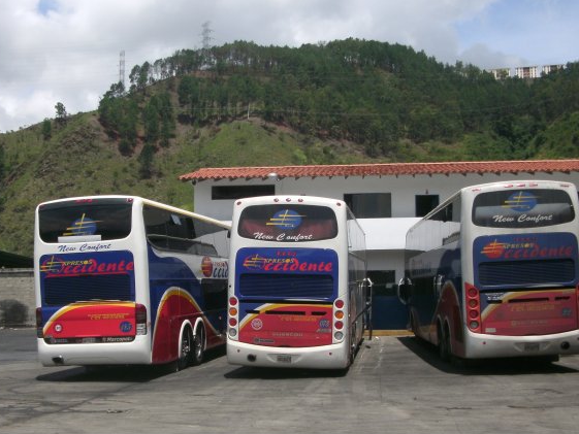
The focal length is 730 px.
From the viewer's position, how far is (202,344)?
58.0 feet

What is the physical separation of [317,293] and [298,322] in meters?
0.64

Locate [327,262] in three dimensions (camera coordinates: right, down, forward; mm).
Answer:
(714, 850, 13748)

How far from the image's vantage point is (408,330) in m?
28.2

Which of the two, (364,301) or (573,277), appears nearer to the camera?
(573,277)

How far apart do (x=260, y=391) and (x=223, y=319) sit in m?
7.86

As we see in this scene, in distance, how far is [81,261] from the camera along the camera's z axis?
13.9 metres

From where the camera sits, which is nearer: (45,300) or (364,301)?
(45,300)

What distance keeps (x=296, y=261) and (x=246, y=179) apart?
20111 millimetres

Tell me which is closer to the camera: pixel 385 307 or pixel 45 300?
pixel 45 300

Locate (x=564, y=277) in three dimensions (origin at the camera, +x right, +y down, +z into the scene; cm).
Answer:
(511, 113, 1372)

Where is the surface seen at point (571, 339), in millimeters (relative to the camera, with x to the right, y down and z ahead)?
(5178, 2258, 13562)

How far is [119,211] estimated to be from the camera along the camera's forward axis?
13865 millimetres

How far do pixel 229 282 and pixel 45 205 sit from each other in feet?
12.6

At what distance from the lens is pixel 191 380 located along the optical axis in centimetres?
1420

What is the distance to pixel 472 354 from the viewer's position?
13678 mm

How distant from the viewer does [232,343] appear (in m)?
14.0

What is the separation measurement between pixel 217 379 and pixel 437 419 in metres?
6.00

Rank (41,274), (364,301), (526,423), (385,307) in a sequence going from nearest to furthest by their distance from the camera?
(526,423)
(41,274)
(364,301)
(385,307)

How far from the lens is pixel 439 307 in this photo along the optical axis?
16706mm

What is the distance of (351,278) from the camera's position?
15.0 meters

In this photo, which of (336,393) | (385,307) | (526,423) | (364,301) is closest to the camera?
(526,423)

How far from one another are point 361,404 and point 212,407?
2.17 meters
